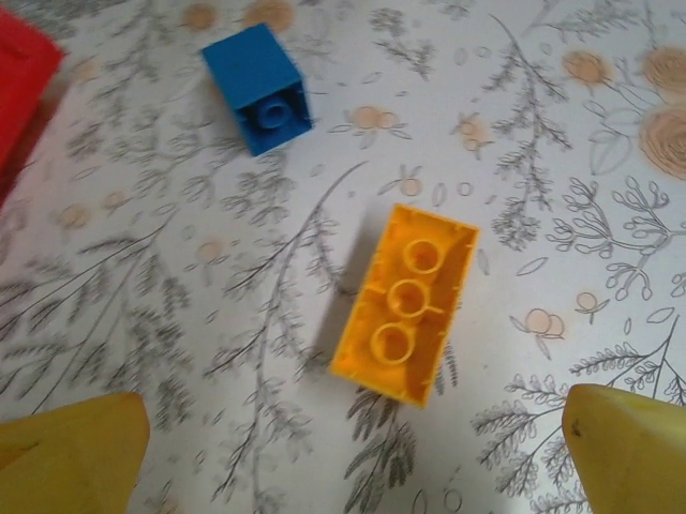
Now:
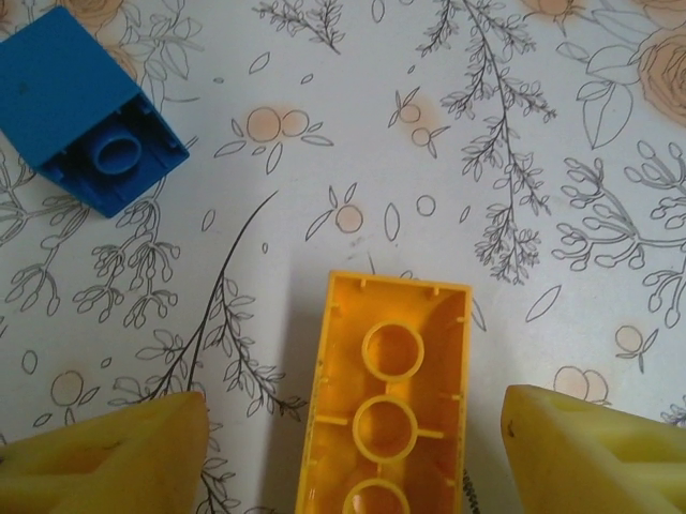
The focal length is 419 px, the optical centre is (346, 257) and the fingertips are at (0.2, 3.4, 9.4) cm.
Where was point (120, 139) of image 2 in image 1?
[279, 106]
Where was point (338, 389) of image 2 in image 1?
[383, 273]
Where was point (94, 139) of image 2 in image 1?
[265, 103]
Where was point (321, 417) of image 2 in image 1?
[370, 286]
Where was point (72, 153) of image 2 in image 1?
[251, 108]
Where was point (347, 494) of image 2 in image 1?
[376, 329]
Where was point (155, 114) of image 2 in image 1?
[304, 95]
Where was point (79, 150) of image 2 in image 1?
[255, 107]
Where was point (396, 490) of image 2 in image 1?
[407, 332]
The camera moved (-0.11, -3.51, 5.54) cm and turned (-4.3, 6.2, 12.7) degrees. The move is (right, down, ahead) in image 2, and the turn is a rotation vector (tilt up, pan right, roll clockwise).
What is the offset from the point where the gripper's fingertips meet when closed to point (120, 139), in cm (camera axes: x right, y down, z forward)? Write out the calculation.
In image 1: (279, 106)
Lens distortion: small
Corrected for the turn = (279, 106) rotated by (4.3, -6.2, -12.7) degrees = (192, 90)
Parallax in x = 192 - 120 = 72 px
Pixels from centre = 192 - 346 = -154 px
Depth = (focal length * move right - pixels from centre * move ahead) / parallax = (419 * (-0.11) - (-154) * 5.54) / 72 = (-46.09 - (-853.16)) / 72 = 807.07 / 72 = 11.2 cm
Right of the camera = (x - centre x) * depth / focal length = (120 - 346) * 11.2 / 419 = -6.0 cm
Down from the camera = (y - centre y) * depth / focal length = (139 - 257) * 11.2 / 419 = -3.2 cm
Offset = (right, down, depth) - fingertips = (-6.0, -3.2, 11.2) - (0.2, 3.4, 9.4) = (-6.2, -6.6, 1.8) cm
Between the fingers? no
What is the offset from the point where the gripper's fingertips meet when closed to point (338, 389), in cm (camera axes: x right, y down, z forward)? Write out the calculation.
In image 1: (383, 273)
Lens distortion: small
Corrected for the turn = (383, 273) rotated by (4.3, -6.2, -12.7) degrees = (337, 238)
Parallax in y = 238 - 389 = -151 px
Pixels from centre = 238 - 257 = -19 px
Depth = (focal length * move down - pixels from centre * move ahead) / parallax = (419 * (-3.51) - (-19) * 5.54) / (-151) = (-1470.69 - (-105.26)) / (-151) = -1365.43 / (-151) = 9.0 cm
Right of the camera = (x - centre x) * depth / focal length = (338 - 346) * 9.0 / 419 = -0.2 cm
Down from the camera = (y - centre y) * depth / focal length = (389 - 257) * 9.0 / 419 = 2.8 cm
Offset = (right, down, depth) - fingertips = (-0.2, 2.8, 9.0) - (0.2, 3.4, 9.4) = (-0.4, -0.6, -0.4) cm
Between the fingers? yes
